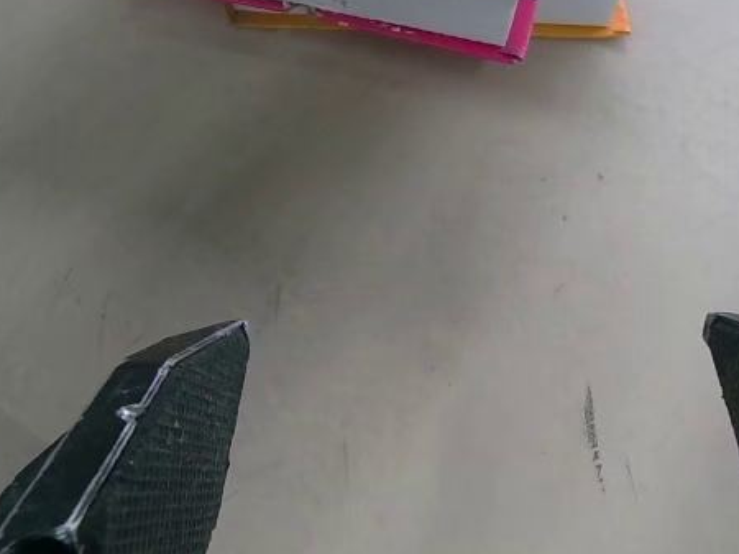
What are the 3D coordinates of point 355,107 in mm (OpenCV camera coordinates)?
(-4, -54, 206)

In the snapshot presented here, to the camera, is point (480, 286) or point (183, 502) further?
point (480, 286)

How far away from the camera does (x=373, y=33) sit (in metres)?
0.222

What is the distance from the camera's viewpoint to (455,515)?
15.7 centimetres

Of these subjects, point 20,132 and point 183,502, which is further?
point 20,132

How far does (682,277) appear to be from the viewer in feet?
0.597

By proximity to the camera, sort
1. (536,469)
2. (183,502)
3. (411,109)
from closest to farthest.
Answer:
(183,502) → (536,469) → (411,109)

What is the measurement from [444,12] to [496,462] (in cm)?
13.1

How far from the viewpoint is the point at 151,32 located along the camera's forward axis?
0.219 meters

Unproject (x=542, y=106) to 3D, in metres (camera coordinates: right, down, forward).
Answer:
(0.057, -0.056, 0.208)

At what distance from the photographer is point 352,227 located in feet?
0.623

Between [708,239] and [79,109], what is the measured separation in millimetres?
199

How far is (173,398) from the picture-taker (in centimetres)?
7.7

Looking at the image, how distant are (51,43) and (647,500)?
228mm

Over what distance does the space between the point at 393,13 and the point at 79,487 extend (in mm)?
173

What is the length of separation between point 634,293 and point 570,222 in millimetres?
28

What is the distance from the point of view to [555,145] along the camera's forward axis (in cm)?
20.2

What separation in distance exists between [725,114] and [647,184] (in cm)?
4.5

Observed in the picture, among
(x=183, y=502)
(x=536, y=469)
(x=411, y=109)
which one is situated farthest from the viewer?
(x=411, y=109)

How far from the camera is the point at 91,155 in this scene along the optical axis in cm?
20.1

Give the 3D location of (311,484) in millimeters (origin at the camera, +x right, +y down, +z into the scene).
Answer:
(-14, 51, 161)

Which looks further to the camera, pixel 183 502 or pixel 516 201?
pixel 516 201

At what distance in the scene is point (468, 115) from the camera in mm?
206
